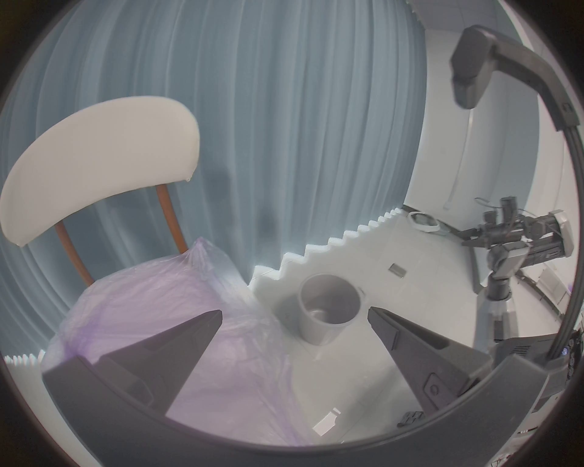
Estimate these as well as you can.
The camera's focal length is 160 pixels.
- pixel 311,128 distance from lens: 0.624 m.
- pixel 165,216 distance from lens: 0.331 m.
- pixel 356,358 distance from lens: 0.500 m.
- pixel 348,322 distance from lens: 0.432 m.
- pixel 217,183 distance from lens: 0.498 m.
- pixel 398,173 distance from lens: 1.339 m.
